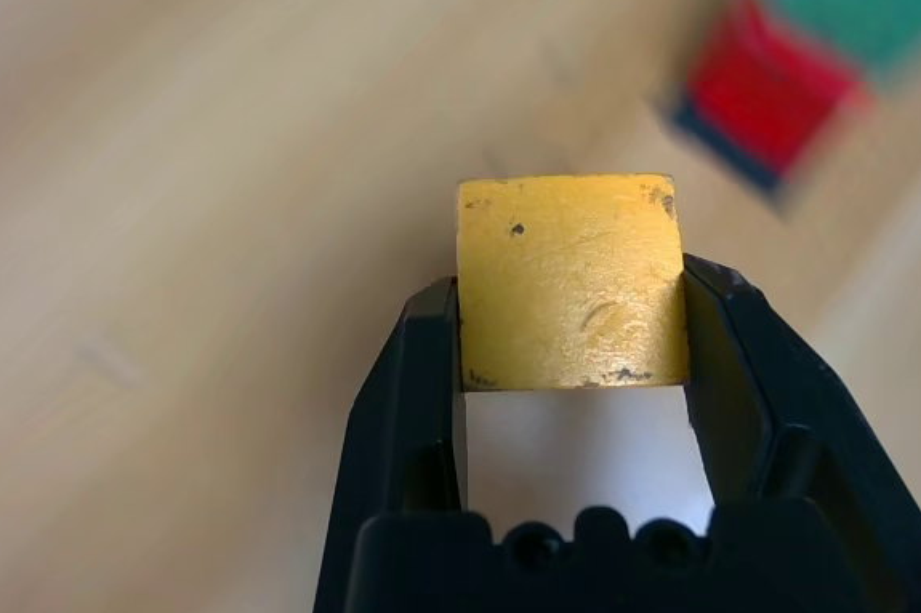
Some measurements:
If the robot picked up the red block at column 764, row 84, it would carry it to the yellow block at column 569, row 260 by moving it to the left in the frame.
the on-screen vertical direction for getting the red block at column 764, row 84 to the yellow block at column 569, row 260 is down
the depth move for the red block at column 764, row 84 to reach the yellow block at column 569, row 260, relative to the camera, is closer
